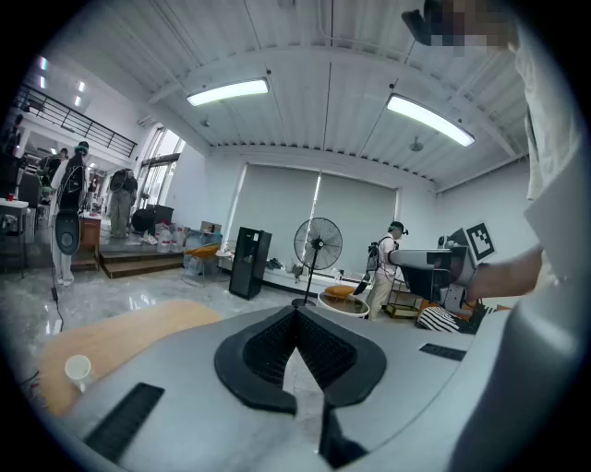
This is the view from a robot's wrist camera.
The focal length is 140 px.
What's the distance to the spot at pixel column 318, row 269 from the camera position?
214 centimeters from the camera.

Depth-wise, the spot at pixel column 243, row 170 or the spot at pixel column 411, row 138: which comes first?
That would be the spot at pixel column 411, row 138.

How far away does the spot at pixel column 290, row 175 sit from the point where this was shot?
299 centimeters from the camera.

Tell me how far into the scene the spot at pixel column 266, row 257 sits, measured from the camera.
Its depth is about 235 centimeters.

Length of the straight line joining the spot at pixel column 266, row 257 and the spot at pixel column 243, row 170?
The distance is about 222 centimeters.

